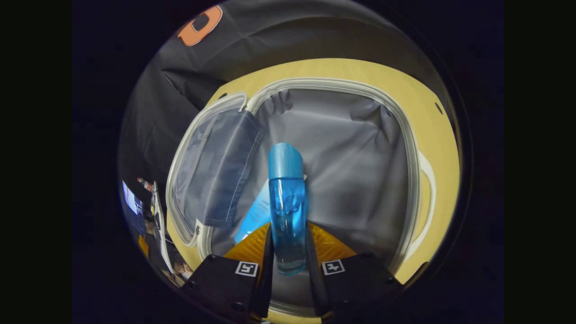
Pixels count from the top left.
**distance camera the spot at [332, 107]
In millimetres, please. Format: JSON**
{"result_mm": 184}

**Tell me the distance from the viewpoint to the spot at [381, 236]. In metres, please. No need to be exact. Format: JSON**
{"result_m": 0.12}

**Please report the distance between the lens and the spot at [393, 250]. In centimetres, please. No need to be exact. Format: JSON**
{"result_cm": 10}

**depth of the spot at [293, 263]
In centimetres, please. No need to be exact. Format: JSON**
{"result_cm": 12}

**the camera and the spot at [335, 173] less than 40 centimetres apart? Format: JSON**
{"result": true}

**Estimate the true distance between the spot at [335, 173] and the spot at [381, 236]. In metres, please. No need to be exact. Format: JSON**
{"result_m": 0.10}

